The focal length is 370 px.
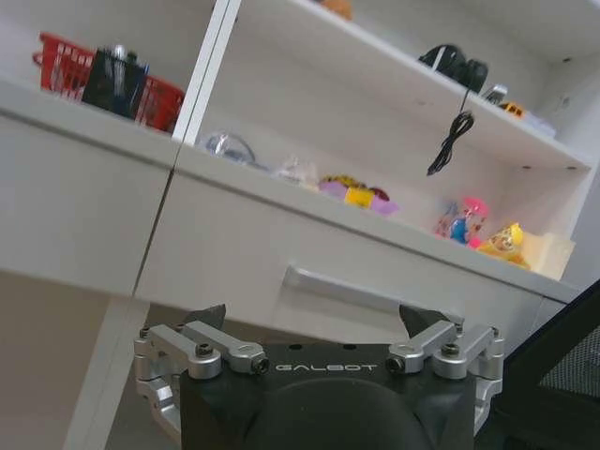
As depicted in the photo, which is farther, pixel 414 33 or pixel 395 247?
pixel 414 33

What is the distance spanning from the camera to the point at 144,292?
0.33m

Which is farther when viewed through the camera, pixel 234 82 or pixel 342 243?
pixel 234 82

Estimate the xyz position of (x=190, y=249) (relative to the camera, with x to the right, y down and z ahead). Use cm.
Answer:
(-9.4, 2.0, 32.8)

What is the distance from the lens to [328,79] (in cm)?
93.9

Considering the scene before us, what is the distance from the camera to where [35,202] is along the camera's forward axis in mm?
283

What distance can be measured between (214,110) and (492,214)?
2.906 feet

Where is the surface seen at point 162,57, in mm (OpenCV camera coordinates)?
(-304, -388, 830)

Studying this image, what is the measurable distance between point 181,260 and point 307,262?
0.390 ft

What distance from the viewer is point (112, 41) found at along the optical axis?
79.6 cm

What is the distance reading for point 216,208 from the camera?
32.9cm

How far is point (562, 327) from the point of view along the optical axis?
423 mm

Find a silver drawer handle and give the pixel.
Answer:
[369, 292]

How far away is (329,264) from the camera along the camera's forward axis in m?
0.37

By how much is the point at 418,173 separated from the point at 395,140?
0.395ft

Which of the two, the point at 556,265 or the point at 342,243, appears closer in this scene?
the point at 342,243

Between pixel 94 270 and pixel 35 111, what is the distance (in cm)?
13.1

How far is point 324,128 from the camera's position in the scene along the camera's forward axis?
95.9cm
